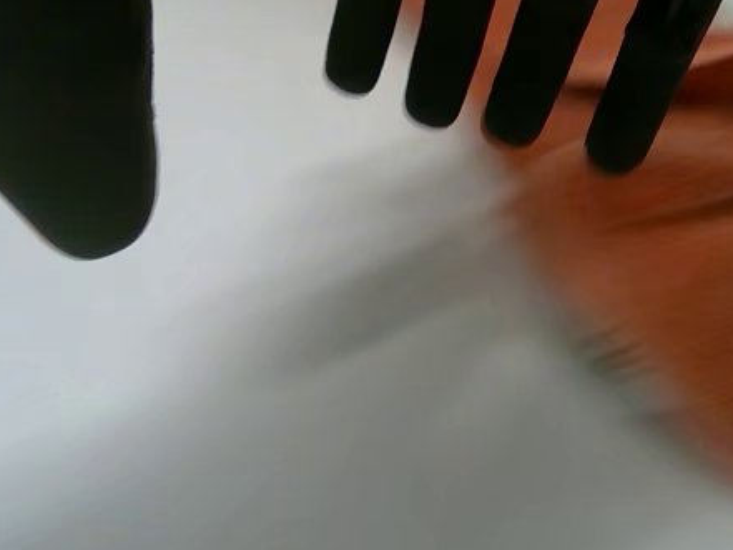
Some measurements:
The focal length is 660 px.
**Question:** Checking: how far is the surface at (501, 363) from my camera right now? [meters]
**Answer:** 0.251 meters

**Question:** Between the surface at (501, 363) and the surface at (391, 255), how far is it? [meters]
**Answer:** 0.059 meters

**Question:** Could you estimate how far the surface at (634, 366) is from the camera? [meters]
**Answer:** 0.253 meters

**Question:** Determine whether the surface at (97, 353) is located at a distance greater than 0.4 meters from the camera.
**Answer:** no

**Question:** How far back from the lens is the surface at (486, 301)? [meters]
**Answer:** 0.255 meters

